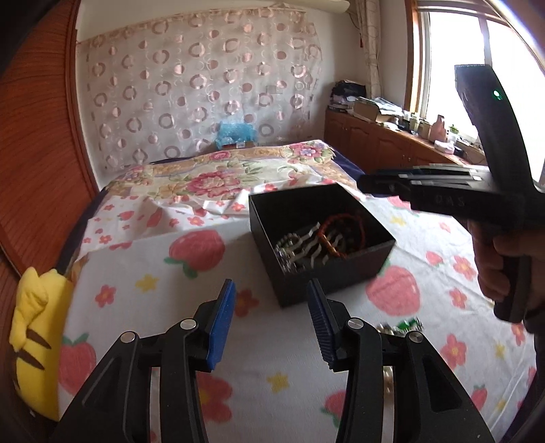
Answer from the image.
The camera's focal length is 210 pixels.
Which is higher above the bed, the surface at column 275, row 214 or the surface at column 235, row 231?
The surface at column 275, row 214 is higher.
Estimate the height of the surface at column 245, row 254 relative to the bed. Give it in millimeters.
Its height is 0 mm.
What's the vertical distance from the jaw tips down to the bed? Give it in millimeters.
I'd estimate 78 mm.
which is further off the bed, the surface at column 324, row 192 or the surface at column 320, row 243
The surface at column 324, row 192 is higher.
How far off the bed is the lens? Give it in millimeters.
The camera is at 189 mm.
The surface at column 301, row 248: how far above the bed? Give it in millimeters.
It's 19 mm up.
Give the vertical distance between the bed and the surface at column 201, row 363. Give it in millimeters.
Its height is 112 mm.
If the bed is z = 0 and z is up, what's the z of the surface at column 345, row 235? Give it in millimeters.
Its height is 26 mm.
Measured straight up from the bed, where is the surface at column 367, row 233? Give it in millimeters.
It's 36 mm up.
